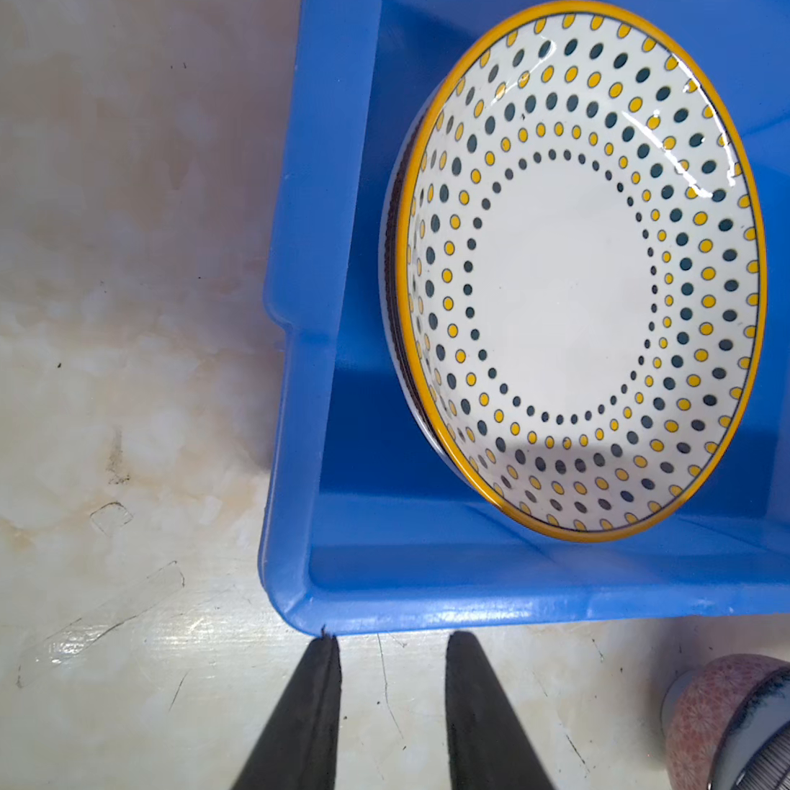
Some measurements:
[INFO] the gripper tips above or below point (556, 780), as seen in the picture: above
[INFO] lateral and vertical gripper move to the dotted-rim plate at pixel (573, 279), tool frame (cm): 9.1 right / 3.0 up
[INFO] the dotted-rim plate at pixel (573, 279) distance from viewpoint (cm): 23.0
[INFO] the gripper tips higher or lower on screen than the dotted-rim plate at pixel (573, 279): lower
